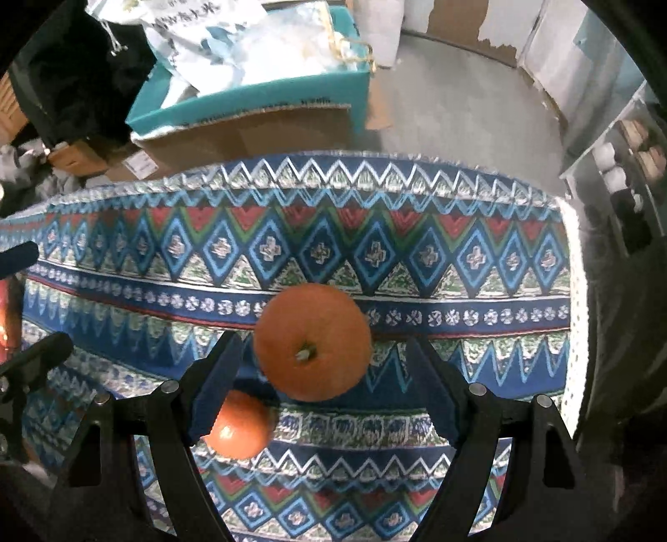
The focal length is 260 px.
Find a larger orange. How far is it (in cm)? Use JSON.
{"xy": [311, 341], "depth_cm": 11.5}
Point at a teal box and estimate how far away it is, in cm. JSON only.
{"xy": [337, 87], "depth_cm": 26.0}
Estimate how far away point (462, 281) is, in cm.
16.1
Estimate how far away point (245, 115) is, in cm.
28.7
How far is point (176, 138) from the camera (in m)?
0.31
